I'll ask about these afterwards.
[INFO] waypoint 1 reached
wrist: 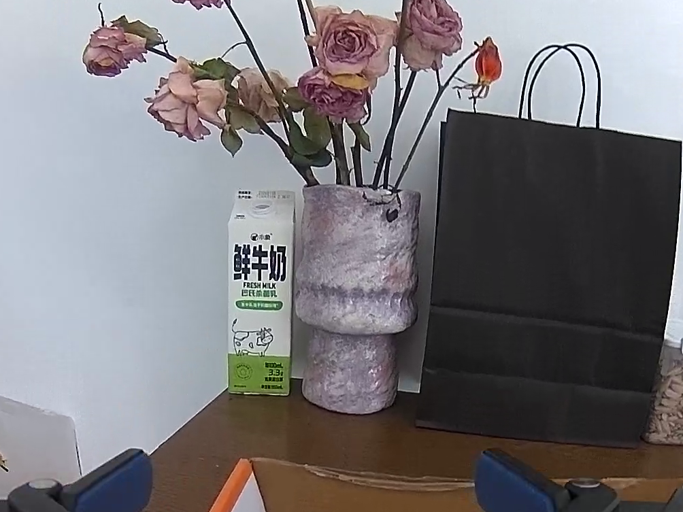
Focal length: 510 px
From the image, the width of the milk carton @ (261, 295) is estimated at 7.3 centimeters.
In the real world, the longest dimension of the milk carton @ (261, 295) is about 23.7 centimeters.
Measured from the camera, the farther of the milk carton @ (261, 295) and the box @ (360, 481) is the milk carton.
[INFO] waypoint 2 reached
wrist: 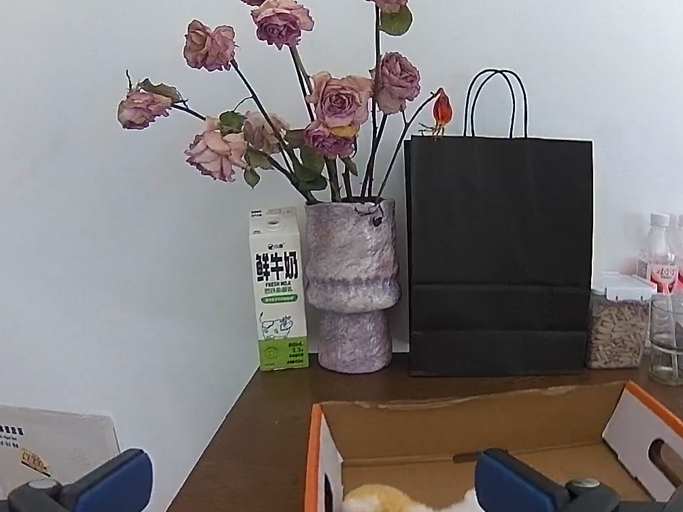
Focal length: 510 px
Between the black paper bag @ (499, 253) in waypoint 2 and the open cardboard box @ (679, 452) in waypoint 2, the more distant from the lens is the black paper bag.
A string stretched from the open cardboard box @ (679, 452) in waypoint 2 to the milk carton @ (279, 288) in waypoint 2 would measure 55.2 centimeters.
